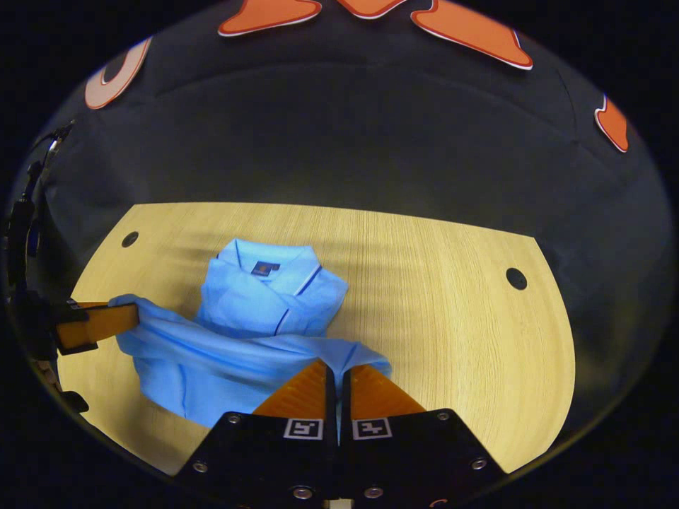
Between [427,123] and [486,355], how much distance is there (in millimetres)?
405

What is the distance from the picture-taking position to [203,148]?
0.315 meters

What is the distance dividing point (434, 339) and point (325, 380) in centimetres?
23.9

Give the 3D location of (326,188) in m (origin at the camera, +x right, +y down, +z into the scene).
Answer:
(-0.023, -0.137, 0.398)

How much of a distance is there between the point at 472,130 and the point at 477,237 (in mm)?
261

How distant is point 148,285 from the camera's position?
32.5cm

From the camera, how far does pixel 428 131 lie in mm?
274

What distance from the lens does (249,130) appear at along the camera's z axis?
28.9 cm

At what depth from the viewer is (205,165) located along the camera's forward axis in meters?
0.351

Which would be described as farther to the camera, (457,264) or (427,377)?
(457,264)

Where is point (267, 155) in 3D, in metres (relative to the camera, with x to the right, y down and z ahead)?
(-0.120, -0.191, 0.335)

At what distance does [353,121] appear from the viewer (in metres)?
0.276

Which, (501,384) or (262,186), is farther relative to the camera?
(262,186)

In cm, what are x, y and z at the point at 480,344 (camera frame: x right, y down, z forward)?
(22.0, 15.6, 27.6)

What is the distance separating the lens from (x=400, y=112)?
0.253 m

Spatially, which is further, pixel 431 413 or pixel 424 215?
pixel 424 215

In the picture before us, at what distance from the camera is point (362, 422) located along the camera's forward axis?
0.064 metres

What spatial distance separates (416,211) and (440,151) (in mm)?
158

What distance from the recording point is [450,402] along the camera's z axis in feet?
0.715

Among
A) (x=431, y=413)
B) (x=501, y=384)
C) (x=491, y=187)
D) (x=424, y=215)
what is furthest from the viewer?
(x=424, y=215)

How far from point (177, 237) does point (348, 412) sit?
500mm

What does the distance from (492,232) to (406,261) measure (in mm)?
259

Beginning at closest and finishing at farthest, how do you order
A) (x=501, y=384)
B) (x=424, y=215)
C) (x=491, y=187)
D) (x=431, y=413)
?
1. (x=431, y=413)
2. (x=501, y=384)
3. (x=491, y=187)
4. (x=424, y=215)
